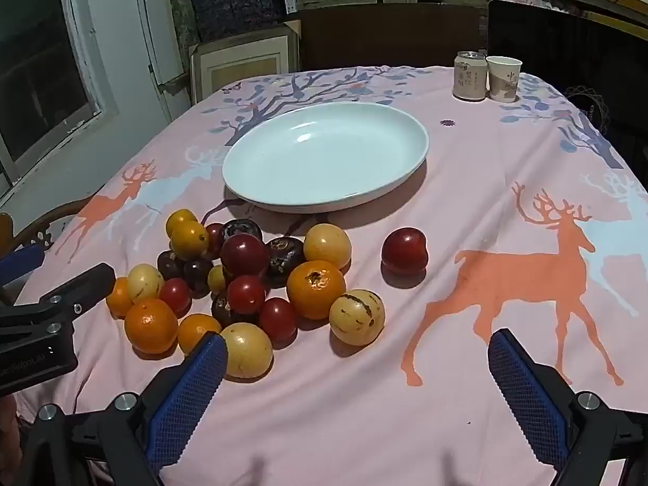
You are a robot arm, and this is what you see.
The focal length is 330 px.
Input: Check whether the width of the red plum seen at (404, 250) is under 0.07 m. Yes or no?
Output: yes
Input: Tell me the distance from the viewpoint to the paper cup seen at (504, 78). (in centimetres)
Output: 51.4 cm
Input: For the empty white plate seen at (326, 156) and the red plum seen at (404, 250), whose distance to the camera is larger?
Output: the empty white plate
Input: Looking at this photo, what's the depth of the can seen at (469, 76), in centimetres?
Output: 52.2 cm
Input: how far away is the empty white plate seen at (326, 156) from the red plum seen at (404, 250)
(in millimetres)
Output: 217 mm
